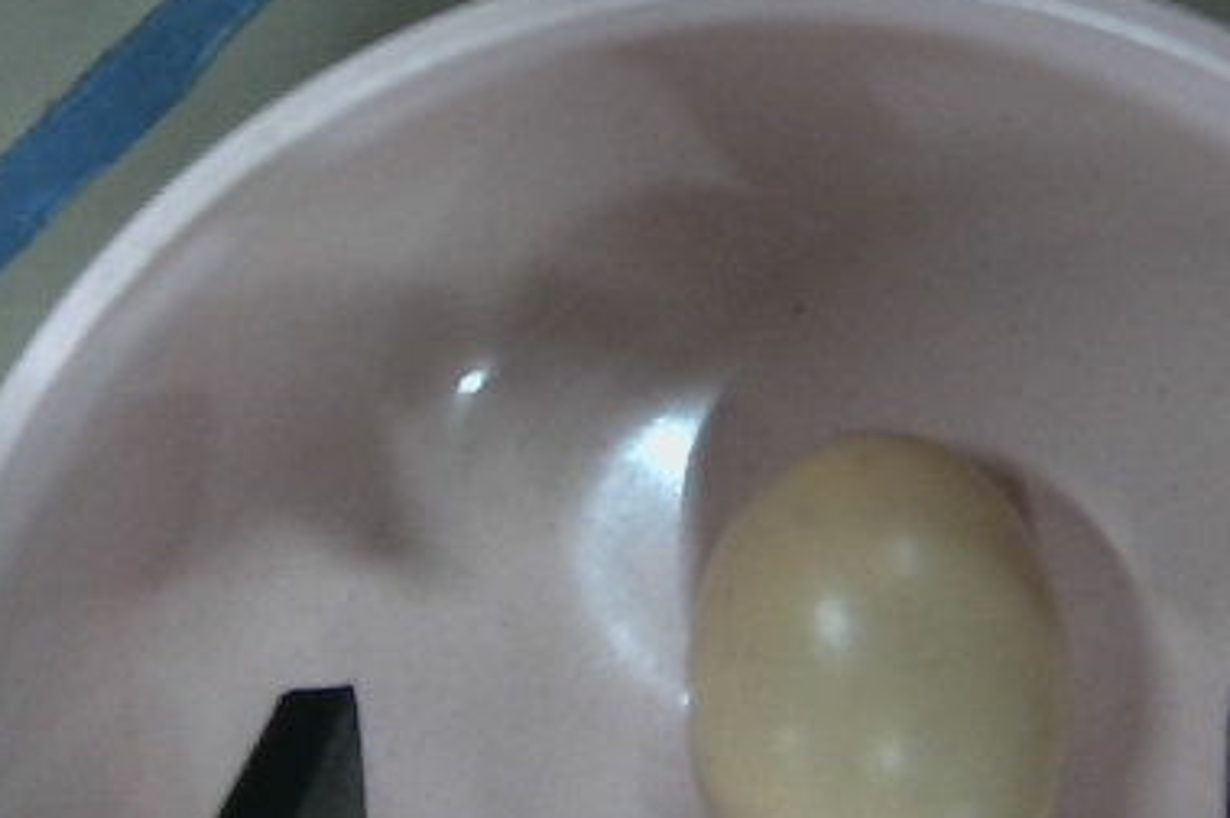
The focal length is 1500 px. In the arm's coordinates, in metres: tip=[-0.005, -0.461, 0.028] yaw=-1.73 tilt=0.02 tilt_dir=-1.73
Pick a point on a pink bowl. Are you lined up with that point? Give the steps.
Pink bowl: pixel (404, 413)
Where the gripper would land: (781, 715)
Offset right in the picture ≈ -0.042 m
Offset up in the picture ≈ 0.032 m
Picture right, in the arm's axes = (cos(yaw), sin(yaw)) = (cos(-1.73), sin(-1.73)) = (-0.159, -0.987)
Picture up, in the arm's axes = (-sin(yaw), cos(yaw)) = (0.987, -0.159)
Move = offset right × picture right + offset up × picture up = -0.042 × (-0.159, -0.987) + 0.032 × (0.987, -0.159) = (0.038, 0.036) m
Goal = tip + move = (-0.005, -0.461) + (0.038, 0.036) = (0.033, -0.425) m
Distance to move = √(0.038² + 0.036²) = 0.052 m
Lined up (within 0.02 m)? 0.052 ≥ 0.02, so no
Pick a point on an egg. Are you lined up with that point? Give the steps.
Egg: pixel (877, 689)
Where the gripper would land: (781, 715)
Offset right in the picture ≈ 0.010 m
Offset up in the picture ≈ 0.003 m
Picture right, in the arm's axes = (cos(yaw), sin(yaw)) = (cos(-1.73), sin(-1.73)) = (-0.159, -0.987)
Picture up, in the arm's axes = (-sin(yaw), cos(yaw)) = (0.987, -0.159)
Move = offset right × picture right + offset up × picture up = 0.010 × (-0.159, -0.987) + 0.003 × (0.987, -0.159) = (0.001, -0.010) m
Goal = tip + move = (-0.005, -0.461) + (0.001, -0.010) = (-0.004, -0.471) m
Distance to move = √(0.001² + (-0.010)²) = 0.010 m
Lined up (within 0.02 m)? 0.010 < 0.02, so yes
